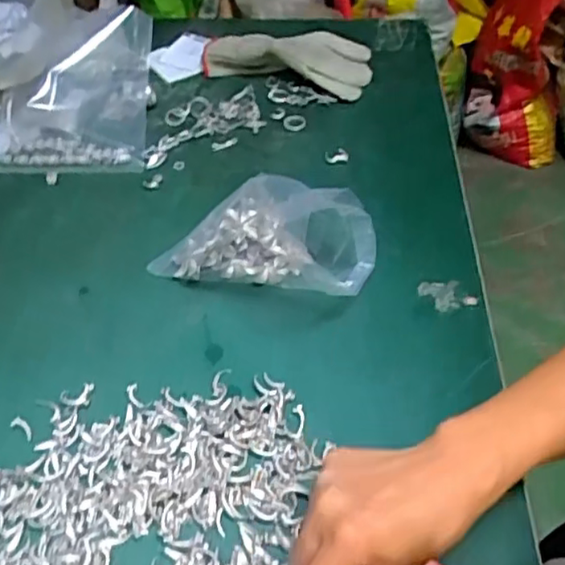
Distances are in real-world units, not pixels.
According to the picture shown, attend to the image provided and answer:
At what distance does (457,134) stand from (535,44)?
316 millimetres

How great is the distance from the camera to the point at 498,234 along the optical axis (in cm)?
166.2

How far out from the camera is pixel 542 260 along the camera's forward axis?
1.63m

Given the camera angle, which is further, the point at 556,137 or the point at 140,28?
the point at 556,137

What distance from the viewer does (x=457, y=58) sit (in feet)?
5.89

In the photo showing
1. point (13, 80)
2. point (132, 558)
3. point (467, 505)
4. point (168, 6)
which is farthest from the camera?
point (168, 6)

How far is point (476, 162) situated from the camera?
6.059 ft

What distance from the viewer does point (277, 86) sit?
0.73m

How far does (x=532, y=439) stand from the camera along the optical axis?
0.35 meters

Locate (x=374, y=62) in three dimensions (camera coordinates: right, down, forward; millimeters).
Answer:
(105, -253, 737)

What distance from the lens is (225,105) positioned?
69.6 centimetres

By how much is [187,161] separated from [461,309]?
309mm

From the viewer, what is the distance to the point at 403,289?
0.52 meters

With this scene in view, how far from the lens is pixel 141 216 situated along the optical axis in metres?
0.58

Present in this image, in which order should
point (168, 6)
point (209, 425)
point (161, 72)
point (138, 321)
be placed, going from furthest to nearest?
point (168, 6) → point (161, 72) → point (138, 321) → point (209, 425)

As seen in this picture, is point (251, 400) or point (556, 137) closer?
point (251, 400)

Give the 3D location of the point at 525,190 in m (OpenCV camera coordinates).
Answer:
(0.670, -0.253, 1.763)

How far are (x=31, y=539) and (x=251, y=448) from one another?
14.2cm

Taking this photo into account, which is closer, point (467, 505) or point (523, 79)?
point (467, 505)

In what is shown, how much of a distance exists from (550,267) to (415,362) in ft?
4.21

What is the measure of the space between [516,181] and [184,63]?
128.4 centimetres

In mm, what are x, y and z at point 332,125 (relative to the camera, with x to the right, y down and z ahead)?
(53, -166, 679)

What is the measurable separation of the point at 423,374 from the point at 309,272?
4.44 inches
